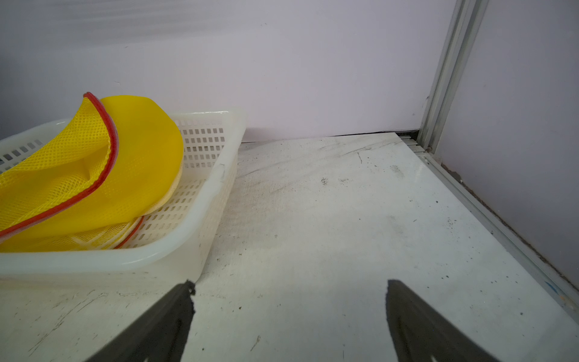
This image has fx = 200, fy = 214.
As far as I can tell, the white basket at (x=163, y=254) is 5.1 in from the camera.
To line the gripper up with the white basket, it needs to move 3.1 in left.
